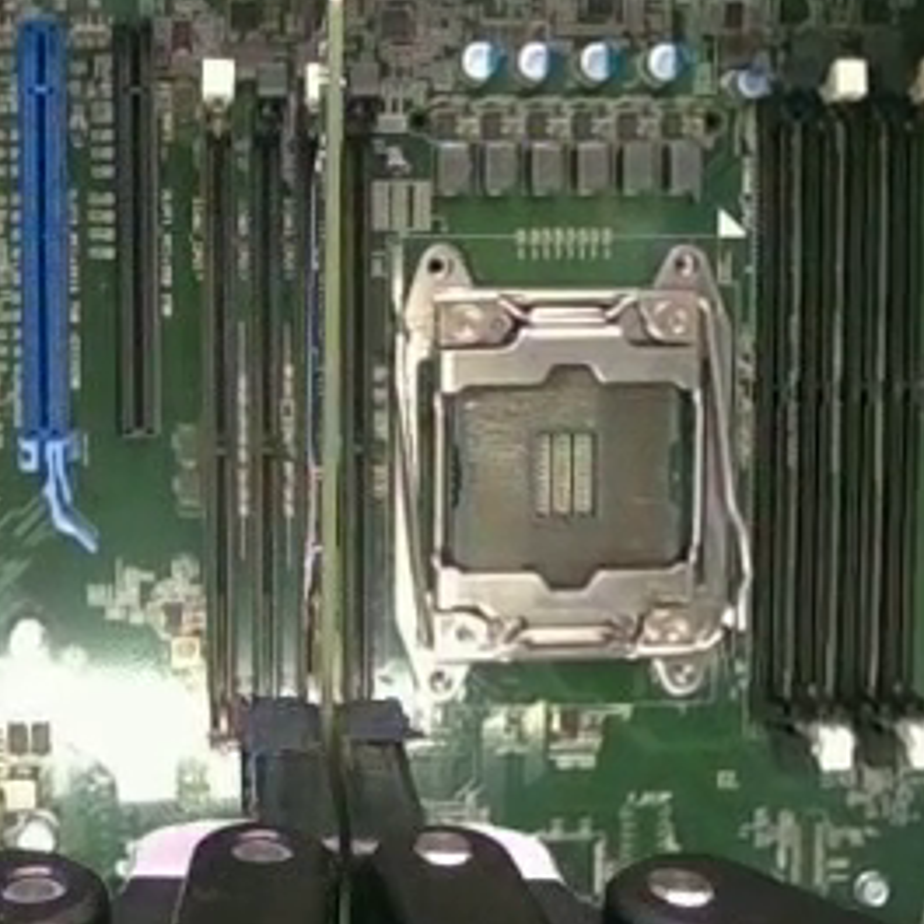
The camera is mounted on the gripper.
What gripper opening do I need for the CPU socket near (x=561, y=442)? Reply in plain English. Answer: The CPU socket near (x=561, y=442): about 8 centimeters.
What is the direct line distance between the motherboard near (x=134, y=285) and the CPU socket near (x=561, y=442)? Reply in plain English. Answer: Somewhere around 10 centimeters.
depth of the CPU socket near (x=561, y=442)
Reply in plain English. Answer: I'd estimate 31 centimeters.
